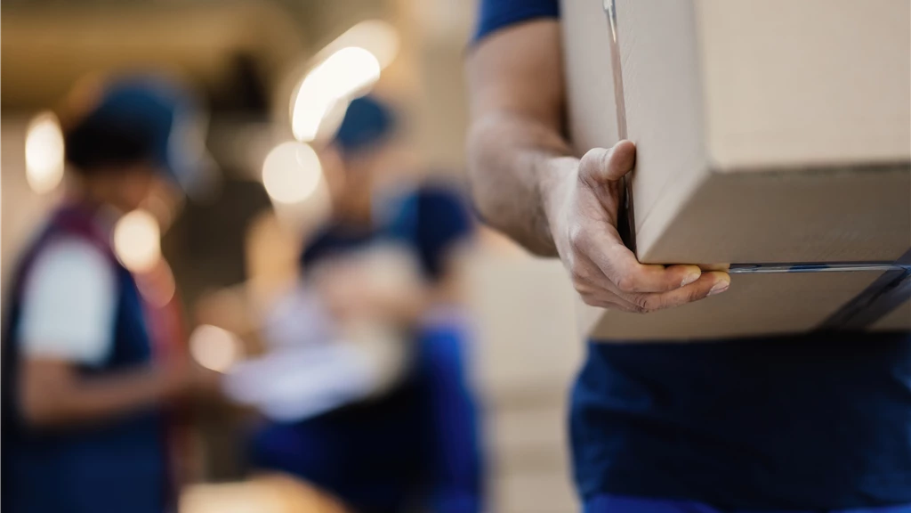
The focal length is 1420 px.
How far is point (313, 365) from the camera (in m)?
3.122
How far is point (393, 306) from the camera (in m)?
3.291
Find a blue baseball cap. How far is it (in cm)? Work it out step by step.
Location: (141, 130)
Endpoints: (71, 126), (204, 135)
Size in the image = sqrt((204 - 71)^2 + (135 - 126)^2) = 133 px
True size: about 25.0 cm
Depth = focal length * true size / size in the image = 1420 * 25.0 / 133 = 266.9 cm
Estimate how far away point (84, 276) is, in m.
2.492
